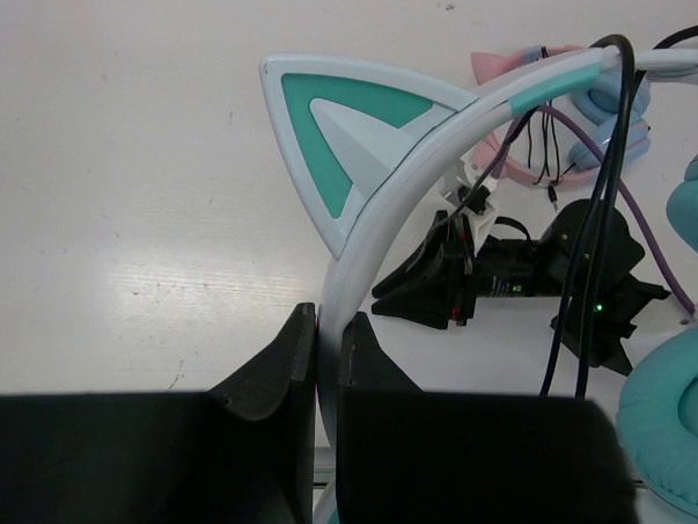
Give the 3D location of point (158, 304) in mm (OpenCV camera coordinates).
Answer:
(-211, 47, 502)

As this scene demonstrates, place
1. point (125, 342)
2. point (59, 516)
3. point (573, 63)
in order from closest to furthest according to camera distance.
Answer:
point (59, 516) < point (573, 63) < point (125, 342)

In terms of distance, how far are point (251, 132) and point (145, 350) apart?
275 millimetres

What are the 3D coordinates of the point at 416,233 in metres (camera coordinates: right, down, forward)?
(0.080, -0.034, 0.542)

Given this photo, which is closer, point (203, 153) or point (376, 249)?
point (376, 249)

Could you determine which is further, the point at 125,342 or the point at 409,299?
the point at 125,342

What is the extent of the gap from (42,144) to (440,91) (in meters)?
0.556

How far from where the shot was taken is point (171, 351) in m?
0.496

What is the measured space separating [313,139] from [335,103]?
0.010 meters

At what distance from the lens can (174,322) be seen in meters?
0.501

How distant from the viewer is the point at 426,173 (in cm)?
11.2

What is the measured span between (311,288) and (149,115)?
0.277 metres

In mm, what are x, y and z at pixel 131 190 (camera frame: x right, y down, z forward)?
(-247, -81, 516)

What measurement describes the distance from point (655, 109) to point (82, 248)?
737 millimetres

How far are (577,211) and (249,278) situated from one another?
339 mm

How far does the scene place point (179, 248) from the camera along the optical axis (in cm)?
51.3

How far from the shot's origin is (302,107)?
4.33 inches

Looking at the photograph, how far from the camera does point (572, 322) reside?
0.419 m

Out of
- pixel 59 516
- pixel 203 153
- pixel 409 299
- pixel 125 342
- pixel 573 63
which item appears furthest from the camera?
pixel 203 153

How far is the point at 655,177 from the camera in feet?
1.923

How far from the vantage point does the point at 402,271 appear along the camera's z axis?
0.473m

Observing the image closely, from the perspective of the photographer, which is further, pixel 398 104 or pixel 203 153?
pixel 203 153

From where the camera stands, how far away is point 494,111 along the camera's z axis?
10.8 cm
